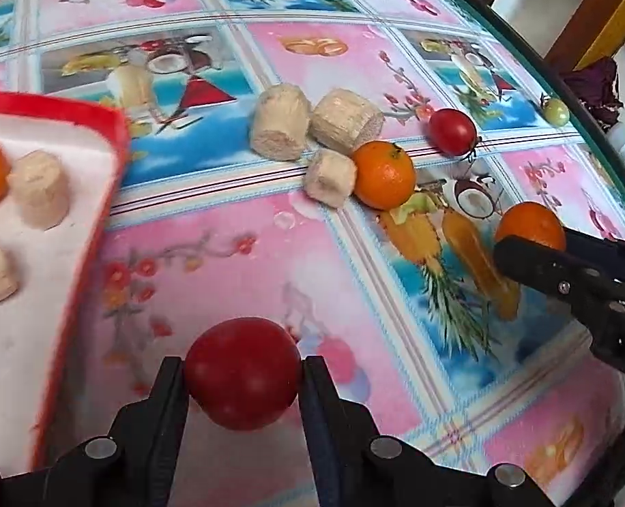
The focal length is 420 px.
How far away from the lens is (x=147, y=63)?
8.80 inches

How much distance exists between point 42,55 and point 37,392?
0.209m

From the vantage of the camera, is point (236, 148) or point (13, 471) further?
point (236, 148)

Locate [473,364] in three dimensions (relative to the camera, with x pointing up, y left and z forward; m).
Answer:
(-0.052, -0.079, 0.188)

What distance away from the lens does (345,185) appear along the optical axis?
0.191m

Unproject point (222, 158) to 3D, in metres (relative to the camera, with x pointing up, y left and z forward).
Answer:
(0.048, 0.044, 0.203)

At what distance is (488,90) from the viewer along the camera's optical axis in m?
0.333

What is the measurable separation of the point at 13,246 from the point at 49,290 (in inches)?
1.11

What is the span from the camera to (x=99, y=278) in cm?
15.5

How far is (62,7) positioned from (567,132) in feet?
1.511

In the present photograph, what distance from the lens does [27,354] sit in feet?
0.420

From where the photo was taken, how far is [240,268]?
17.7cm

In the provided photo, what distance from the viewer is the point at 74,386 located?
13.1 centimetres

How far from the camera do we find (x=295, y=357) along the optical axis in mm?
113

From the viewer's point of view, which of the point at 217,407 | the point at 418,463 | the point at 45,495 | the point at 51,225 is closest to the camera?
the point at 45,495

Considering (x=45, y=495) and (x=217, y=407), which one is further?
(x=217, y=407)

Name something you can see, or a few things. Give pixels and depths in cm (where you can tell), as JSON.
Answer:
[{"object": "red tomato", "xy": [243, 382], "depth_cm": 10.0}, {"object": "red tray", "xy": [86, 249]}]

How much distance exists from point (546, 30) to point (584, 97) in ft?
0.858
